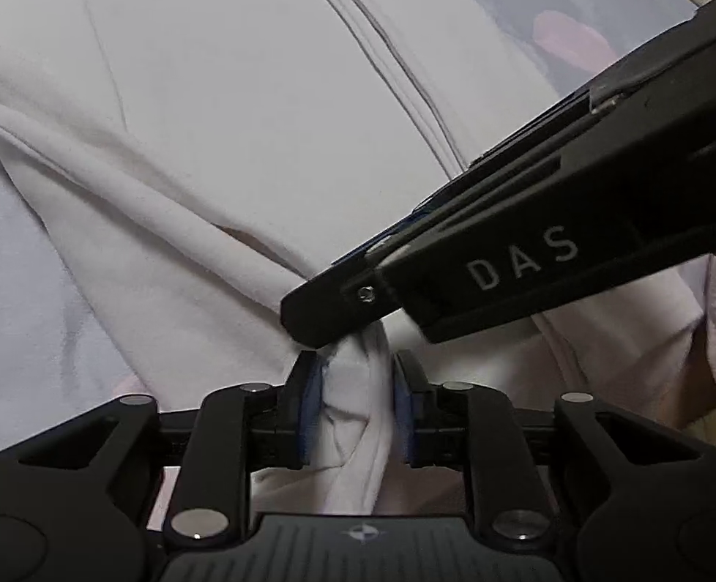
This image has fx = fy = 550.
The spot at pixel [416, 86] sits 11.4 inches from the camera.
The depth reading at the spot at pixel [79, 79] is 9.8 inches.
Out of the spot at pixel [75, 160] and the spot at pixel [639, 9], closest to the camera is the spot at pixel [75, 160].
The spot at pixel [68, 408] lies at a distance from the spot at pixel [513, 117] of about 10.3 inches.
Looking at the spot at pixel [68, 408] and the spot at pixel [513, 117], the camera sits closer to the spot at pixel [68, 408].
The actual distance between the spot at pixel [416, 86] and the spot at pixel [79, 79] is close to 7.3 inches.
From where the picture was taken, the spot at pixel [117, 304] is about 7.8 inches away.
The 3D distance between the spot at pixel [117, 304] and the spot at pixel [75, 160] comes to 2.3 inches.
